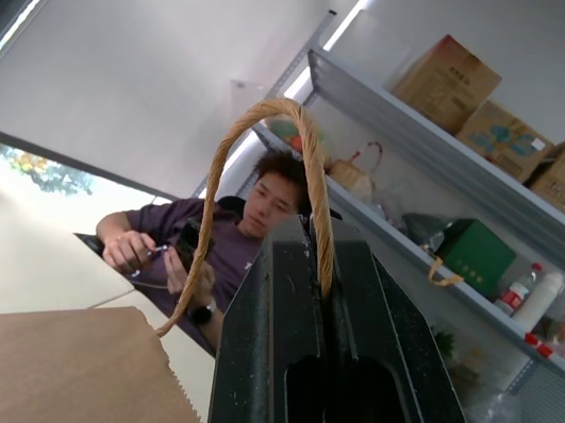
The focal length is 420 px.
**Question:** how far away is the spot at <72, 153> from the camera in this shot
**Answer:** The camera is 1178mm from the spot at <72, 153>.

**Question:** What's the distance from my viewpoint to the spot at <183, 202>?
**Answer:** 1226mm or so.

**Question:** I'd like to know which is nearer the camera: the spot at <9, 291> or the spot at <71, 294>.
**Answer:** Should be the spot at <9, 291>.

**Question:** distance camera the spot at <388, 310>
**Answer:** I'd say 65mm.

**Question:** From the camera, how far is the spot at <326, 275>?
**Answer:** Estimated at 71mm.

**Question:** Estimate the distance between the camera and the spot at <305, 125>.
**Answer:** The depth is 90mm.

